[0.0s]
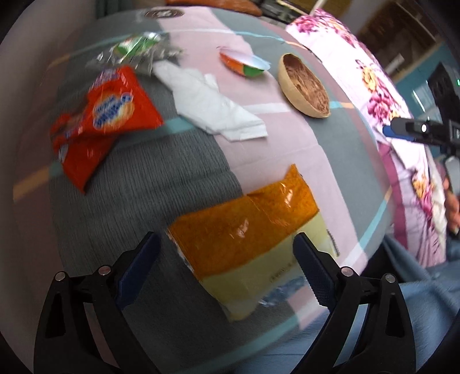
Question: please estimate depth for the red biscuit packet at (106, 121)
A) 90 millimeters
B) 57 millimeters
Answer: A) 90 millimeters

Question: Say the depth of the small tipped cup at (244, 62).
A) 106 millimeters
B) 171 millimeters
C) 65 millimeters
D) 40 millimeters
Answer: B) 171 millimeters

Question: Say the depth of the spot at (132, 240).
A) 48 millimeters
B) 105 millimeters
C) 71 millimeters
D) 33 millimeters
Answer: B) 105 millimeters

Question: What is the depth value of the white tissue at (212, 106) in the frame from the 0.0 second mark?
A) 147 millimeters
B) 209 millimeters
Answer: A) 147 millimeters

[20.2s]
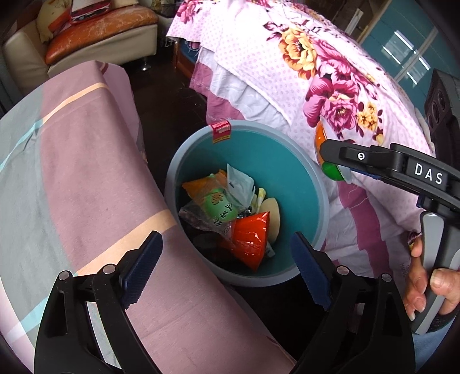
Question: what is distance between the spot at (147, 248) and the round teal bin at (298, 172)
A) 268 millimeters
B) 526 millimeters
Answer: A) 268 millimeters

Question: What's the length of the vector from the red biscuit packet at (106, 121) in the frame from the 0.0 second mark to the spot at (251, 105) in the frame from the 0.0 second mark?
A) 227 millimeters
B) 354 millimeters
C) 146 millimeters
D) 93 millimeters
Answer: C) 146 millimeters

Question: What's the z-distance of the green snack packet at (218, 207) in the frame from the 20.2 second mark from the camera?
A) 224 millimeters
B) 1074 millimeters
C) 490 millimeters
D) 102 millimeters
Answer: A) 224 millimeters

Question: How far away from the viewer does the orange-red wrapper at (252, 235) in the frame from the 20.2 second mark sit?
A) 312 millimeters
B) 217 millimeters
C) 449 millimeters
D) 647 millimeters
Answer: B) 217 millimeters

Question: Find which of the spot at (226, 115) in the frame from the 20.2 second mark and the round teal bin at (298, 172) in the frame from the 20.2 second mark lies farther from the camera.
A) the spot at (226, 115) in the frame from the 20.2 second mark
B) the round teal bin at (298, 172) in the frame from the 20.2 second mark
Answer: A) the spot at (226, 115) in the frame from the 20.2 second mark

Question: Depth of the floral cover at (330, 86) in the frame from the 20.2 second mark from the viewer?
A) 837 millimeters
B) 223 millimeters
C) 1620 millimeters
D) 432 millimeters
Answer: B) 223 millimeters

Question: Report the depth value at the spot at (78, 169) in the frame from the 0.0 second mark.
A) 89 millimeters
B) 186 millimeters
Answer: A) 89 millimeters

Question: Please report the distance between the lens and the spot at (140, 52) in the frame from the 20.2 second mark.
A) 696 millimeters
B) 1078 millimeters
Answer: A) 696 millimeters

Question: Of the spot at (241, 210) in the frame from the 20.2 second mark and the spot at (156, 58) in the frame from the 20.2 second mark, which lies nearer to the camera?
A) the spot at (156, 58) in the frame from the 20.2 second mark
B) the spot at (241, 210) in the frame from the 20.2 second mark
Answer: B) the spot at (241, 210) in the frame from the 20.2 second mark

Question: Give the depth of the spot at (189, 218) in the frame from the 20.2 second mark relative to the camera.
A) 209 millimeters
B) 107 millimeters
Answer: A) 209 millimeters

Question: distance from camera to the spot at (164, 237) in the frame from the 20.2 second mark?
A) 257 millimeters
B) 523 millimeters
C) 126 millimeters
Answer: C) 126 millimeters

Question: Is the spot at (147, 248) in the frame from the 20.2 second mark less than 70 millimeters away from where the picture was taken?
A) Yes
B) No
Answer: B) No

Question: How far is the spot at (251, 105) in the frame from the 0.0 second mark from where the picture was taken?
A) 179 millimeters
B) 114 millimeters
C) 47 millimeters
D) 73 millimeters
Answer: A) 179 millimeters

